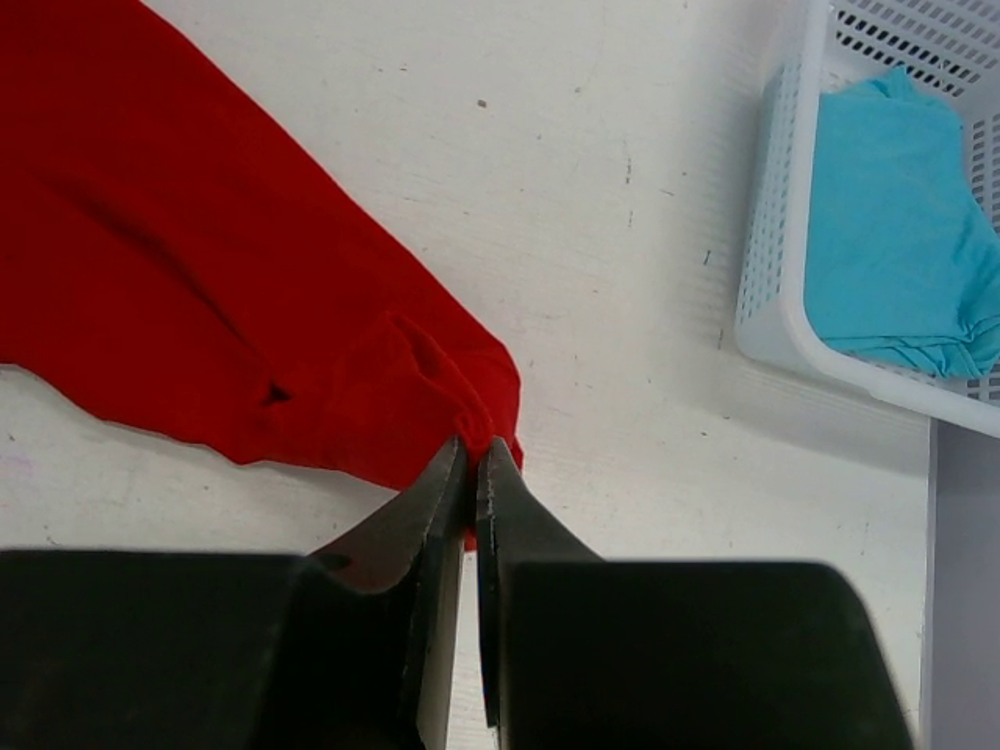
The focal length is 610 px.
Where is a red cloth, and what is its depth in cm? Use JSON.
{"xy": [196, 285], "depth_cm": 32.7}
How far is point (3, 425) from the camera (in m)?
0.308
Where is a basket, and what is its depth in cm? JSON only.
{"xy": [891, 30], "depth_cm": 48.3}
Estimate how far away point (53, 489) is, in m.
0.309
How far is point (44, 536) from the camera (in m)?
0.304
